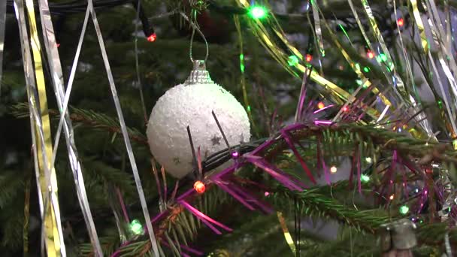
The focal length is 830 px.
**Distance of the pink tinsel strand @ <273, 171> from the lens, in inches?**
About 16.5in.

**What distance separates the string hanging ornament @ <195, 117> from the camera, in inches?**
About 18.9in.

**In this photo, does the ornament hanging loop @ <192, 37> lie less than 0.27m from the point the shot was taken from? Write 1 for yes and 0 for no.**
0

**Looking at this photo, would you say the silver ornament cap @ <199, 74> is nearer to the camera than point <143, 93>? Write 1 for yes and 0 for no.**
1

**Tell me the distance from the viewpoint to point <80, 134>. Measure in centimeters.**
About 64.3cm.

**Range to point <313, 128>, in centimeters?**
About 41.5cm.

